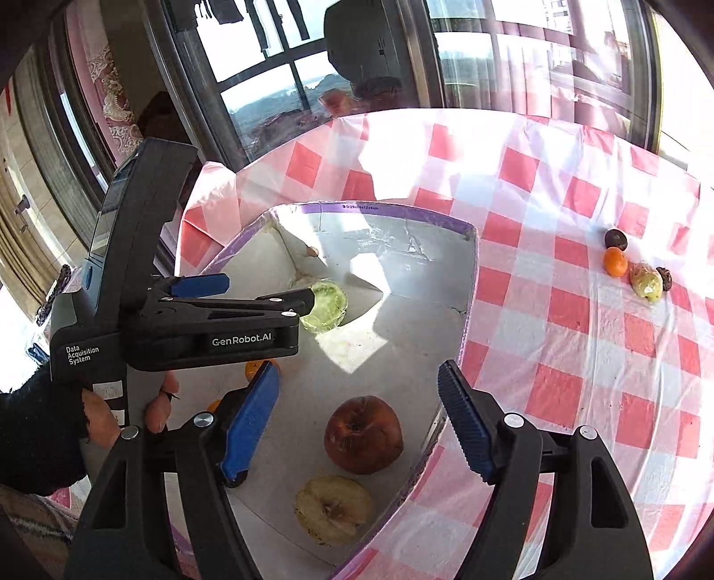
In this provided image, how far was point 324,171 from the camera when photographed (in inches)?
15.50

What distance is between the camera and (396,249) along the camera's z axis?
0.920ft

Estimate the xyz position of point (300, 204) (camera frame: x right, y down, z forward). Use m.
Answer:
(-0.064, -0.103, 0.290)

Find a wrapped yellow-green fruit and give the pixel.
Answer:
(646, 281)

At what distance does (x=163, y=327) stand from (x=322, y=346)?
22.4 centimetres

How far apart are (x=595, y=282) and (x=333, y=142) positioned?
438mm

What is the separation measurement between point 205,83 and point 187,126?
0.387 feet

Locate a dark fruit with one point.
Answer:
(616, 239)

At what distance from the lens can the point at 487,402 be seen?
82mm

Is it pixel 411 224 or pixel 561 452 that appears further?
pixel 411 224

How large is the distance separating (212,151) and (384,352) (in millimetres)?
620

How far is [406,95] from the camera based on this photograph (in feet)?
1.212

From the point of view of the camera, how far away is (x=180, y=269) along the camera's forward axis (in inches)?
9.75

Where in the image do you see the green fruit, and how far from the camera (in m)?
(325,306), 0.303 m

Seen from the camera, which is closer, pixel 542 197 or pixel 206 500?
pixel 206 500

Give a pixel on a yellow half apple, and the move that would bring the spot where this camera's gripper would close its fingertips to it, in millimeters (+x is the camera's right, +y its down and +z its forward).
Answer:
[333, 509], offset (-21, 127, 36)

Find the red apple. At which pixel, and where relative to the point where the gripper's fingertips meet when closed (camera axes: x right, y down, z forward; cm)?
(363, 435), offset (0.2, 6.3, 5.1)

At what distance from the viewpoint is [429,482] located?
18.9cm

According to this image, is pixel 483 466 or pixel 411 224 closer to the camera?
pixel 483 466

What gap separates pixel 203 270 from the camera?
0.853 feet

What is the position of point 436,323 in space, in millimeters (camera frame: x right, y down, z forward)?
(84, 29, 288)

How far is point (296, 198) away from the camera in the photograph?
365 mm
